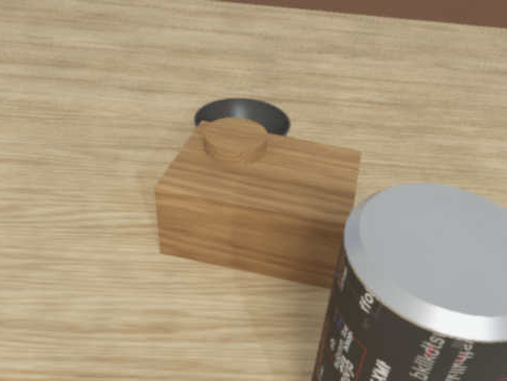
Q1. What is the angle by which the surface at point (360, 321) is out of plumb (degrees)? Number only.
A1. 0

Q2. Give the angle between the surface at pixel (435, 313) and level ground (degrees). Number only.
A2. 45

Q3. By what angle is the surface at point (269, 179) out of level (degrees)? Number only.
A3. 0

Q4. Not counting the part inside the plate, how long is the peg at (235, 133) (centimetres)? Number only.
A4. 1.1

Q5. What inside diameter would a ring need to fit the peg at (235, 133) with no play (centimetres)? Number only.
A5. 3.9

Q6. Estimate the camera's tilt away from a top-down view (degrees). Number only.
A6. 53

